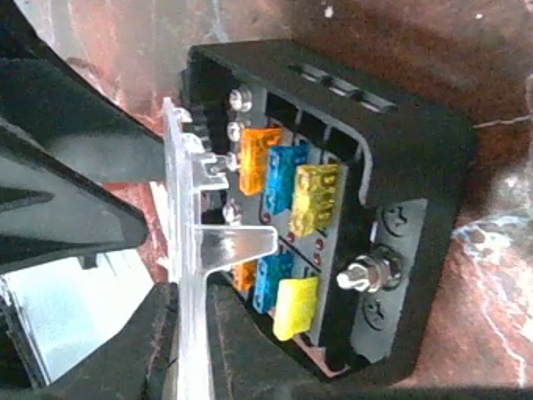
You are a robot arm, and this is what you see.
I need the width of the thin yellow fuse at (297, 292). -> Around 1.1 cm
